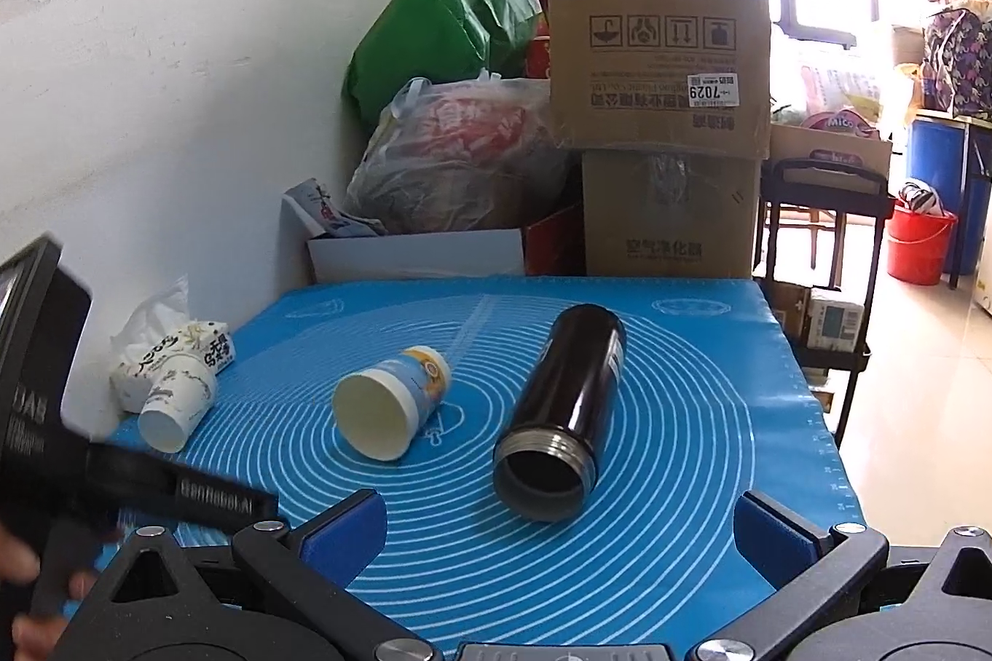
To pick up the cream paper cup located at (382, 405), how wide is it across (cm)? 6.1 centimeters
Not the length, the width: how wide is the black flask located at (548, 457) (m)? 0.060 meters
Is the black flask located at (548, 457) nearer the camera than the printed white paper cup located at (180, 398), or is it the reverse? The black flask
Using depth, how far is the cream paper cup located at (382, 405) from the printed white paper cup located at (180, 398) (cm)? 21.6 centimeters
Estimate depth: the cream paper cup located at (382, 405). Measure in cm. 36.6 centimeters
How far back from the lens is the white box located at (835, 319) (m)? 0.761 meters
